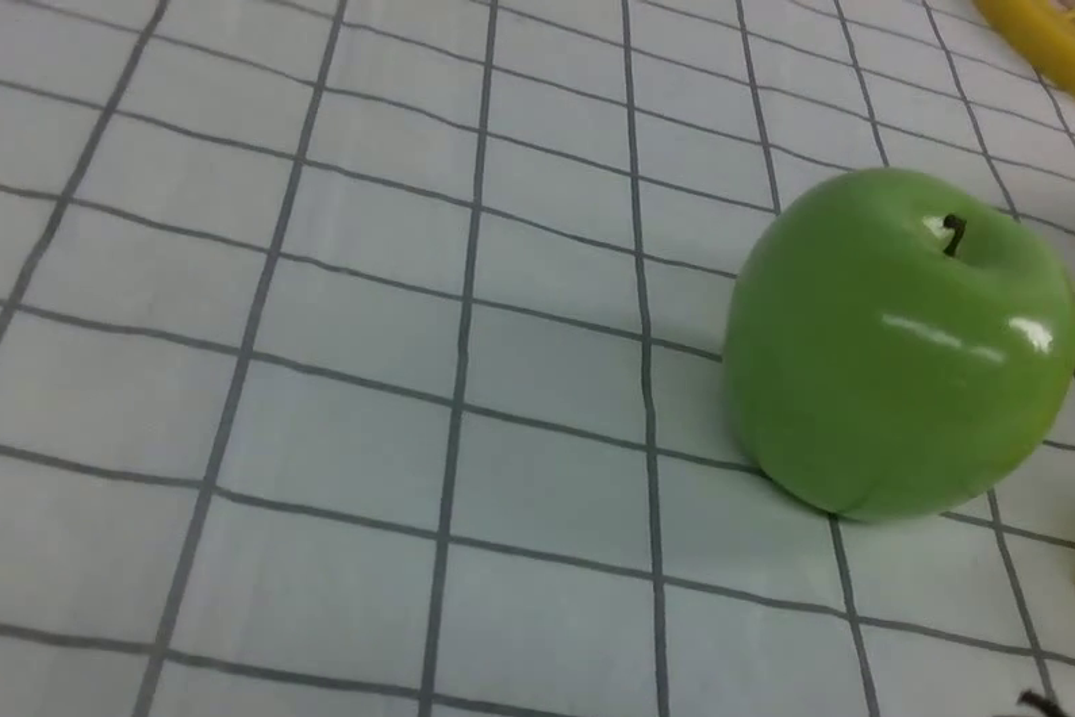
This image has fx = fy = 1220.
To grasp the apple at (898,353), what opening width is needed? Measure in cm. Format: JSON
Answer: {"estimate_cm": 7.6}
